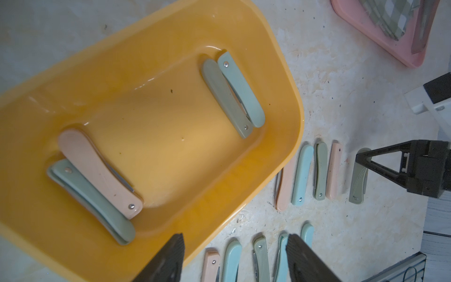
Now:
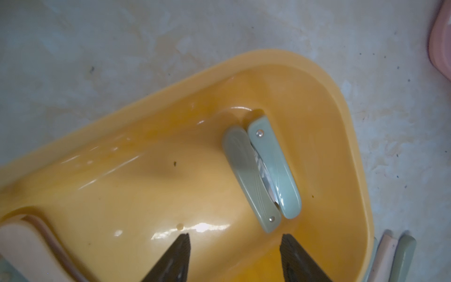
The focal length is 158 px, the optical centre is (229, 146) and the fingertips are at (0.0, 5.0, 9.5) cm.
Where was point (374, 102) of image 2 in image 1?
[303, 43]
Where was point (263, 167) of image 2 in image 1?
[233, 90]
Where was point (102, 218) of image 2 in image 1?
[128, 134]
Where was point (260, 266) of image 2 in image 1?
[245, 163]
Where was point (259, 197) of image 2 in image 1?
[235, 112]
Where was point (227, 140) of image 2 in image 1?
[204, 69]
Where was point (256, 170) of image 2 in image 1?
[228, 91]
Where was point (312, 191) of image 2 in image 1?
[268, 100]
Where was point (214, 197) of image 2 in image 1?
[203, 116]
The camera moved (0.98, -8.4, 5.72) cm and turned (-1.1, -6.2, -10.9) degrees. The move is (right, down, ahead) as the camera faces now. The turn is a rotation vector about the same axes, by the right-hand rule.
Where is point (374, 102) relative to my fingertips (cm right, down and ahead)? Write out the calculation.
In image 1: (303, 43)
Lens distortion: small, but non-square pixels can throw off triangulation
Depth ~ 17.3 cm
Right of the camera ~ 15.9 cm
Down from the camera ~ -4.6 cm
Offset = (right, down, depth) - fingertips = (15.9, -4.6, 17.3) - (0.0, 5.0, 9.5) = (15.9, -9.6, 7.8) cm
Would closing now pinch that exact spot? no
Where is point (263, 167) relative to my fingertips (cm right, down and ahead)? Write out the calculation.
In image 1: (233, 90)
Lens distortion: small, but non-square pixels can throw off triangulation
Depth ~ 14.0 cm
Right of the camera = (x - centre x) * depth / focal length = (263 - 229) * 14.0 / 158 = 3.0 cm
Down from the camera = (y - centre y) * depth / focal length = (167 - 146) * 14.0 / 158 = 1.9 cm
Offset = (right, down, depth) - fingertips = (3.0, 1.9, 14.0) - (0.0, 5.0, 9.5) = (3.0, -3.1, 4.5) cm
Would closing now pinch that exact spot? no
